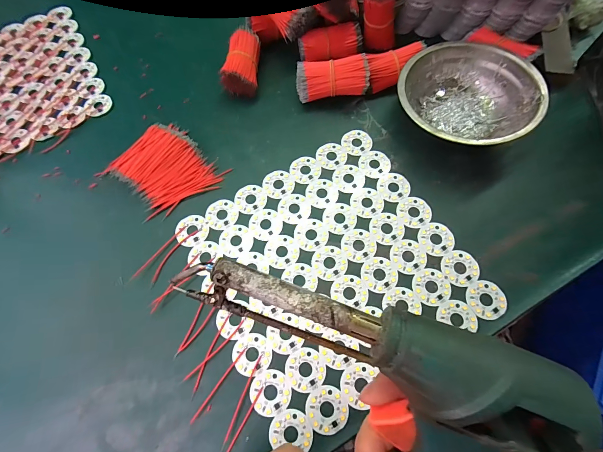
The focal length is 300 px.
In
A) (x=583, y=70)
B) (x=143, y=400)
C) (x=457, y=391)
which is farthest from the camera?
(x=583, y=70)

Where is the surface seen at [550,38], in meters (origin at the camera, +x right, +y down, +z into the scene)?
(0.278, -0.210, 0.332)

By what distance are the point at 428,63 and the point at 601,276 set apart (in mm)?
730

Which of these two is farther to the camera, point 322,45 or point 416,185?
point 322,45

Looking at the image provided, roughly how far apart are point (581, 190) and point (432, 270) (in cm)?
16.8

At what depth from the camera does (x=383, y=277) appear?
25.4cm

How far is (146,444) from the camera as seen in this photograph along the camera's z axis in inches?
8.45

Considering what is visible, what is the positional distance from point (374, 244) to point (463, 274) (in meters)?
0.078

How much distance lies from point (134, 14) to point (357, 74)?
0.318 meters

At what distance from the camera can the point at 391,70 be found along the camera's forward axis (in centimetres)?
30.9

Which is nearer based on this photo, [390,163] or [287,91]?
[390,163]

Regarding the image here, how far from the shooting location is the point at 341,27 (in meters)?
0.327

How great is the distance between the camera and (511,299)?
242mm

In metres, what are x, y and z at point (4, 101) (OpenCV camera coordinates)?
(-0.343, -0.144, 0.343)

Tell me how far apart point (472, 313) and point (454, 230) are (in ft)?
0.236

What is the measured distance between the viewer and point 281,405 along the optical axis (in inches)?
8.75

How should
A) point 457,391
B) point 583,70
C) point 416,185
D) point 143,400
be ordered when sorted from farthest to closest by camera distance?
point 583,70 > point 416,185 > point 143,400 > point 457,391

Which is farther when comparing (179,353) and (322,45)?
(322,45)

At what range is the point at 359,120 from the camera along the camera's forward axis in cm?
31.7

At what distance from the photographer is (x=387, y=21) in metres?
0.316

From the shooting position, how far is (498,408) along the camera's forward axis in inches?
4.57

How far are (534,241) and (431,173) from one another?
0.106 m

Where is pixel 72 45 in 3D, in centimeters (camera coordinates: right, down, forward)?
(-28.9, -22.7, 37.5)
